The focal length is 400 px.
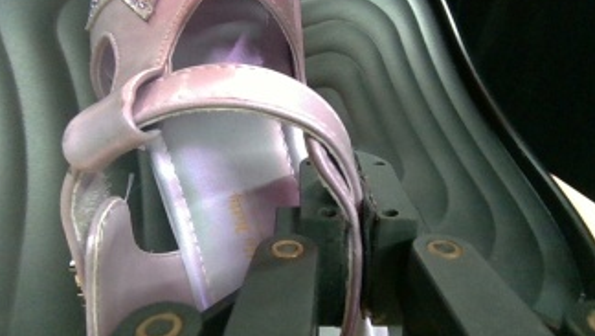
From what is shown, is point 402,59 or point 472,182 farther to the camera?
point 402,59

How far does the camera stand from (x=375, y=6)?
0.249 meters

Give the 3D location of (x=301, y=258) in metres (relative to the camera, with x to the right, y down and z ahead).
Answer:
(0.001, 0.016, 0.071)

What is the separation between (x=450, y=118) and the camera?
23.1 cm

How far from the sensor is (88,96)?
172 mm

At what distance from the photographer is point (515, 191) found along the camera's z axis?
0.212 m

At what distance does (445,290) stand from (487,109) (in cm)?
19.5

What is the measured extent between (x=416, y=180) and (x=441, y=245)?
0.454 feet

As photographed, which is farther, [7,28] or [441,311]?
[7,28]

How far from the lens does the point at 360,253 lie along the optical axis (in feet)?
0.285

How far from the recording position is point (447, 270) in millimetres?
67

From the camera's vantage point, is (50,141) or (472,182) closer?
(50,141)

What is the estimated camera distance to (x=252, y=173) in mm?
139

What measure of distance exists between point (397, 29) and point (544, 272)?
0.160 meters

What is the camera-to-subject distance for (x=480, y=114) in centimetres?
23.2

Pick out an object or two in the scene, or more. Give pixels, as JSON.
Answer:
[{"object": "pink glittery sandal", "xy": [215, 155]}]

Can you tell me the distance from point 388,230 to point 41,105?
0.155 m

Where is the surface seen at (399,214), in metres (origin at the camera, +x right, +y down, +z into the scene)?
(0.021, 0.009, 0.082)
